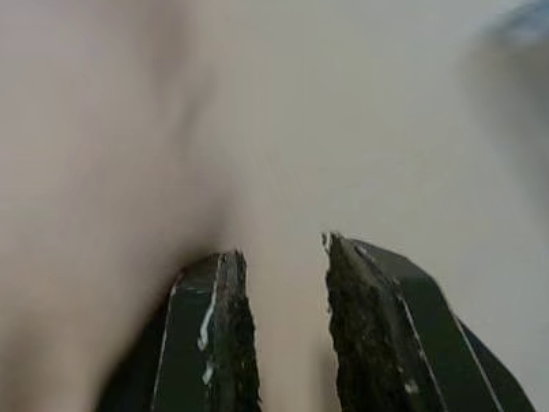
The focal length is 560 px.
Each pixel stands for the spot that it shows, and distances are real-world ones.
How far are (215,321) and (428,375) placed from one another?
0.088 feet

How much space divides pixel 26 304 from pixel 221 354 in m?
0.025

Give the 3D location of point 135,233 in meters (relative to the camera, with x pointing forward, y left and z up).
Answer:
(0.080, 0.020, -0.004)

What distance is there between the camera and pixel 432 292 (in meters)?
0.076

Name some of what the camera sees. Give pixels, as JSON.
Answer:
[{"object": "cream bed", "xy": [339, 87]}]

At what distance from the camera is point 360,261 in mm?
87

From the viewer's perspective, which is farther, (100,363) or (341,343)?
(341,343)

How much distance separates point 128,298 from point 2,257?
0.017 meters

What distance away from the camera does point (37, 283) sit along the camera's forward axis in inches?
2.69

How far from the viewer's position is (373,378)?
74 mm

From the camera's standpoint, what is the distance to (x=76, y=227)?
0.239 ft

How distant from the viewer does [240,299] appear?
0.083m

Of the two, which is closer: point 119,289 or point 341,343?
point 119,289

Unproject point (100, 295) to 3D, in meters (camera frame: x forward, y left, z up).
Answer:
(0.072, 0.023, -0.012)

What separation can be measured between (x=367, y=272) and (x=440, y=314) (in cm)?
1.3

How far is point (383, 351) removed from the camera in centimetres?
7.2

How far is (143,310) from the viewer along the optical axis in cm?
7.7
